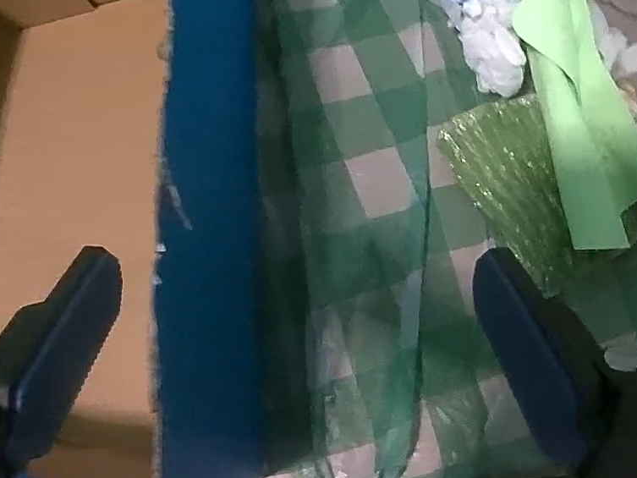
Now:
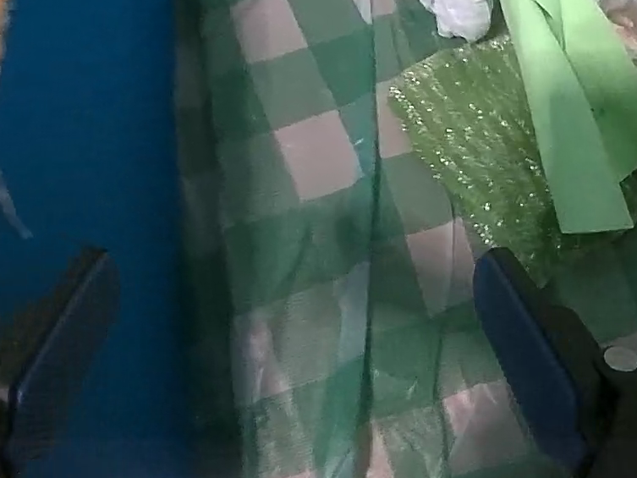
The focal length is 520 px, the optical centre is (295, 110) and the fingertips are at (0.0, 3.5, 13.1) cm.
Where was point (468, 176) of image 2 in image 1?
[502, 205]
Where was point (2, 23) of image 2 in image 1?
[166, 51]
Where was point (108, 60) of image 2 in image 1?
[223, 91]
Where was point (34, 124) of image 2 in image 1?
[187, 139]
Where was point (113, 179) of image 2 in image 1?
[227, 190]
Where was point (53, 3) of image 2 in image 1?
[195, 40]
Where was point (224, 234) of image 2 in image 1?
[304, 244]
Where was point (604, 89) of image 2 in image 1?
[609, 140]
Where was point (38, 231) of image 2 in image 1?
[195, 224]
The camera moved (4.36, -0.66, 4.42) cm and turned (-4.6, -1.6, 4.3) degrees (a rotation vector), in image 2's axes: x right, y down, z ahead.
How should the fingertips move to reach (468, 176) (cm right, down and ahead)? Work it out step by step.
Match in image 1: (502, 205)
Lens distortion: too large to triangulate
Estimated depth ≈ 19.7 cm
Right of the camera ≈ 6.9 cm
Down from the camera ≈ 2.6 cm
Offset = (right, down, depth) − fingertips = (6.9, 2.6, 19.7) − (0.0, 3.5, 13.1) = (6.9, -0.9, 6.6) cm
Between the fingers? no
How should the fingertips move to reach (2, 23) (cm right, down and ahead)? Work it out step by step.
Match in image 1: (166, 51)
Lens distortion: too large to triangulate
Estimated depth ≈ 13.2 cm
Right of the camera ≈ -8.5 cm
Down from the camera ≈ -2.5 cm
Offset = (right, down, depth) − fingertips = (-8.5, -2.5, 13.2) − (0.0, 3.5, 13.1) = (-8.5, -6.0, 0.1) cm
Between the fingers? no
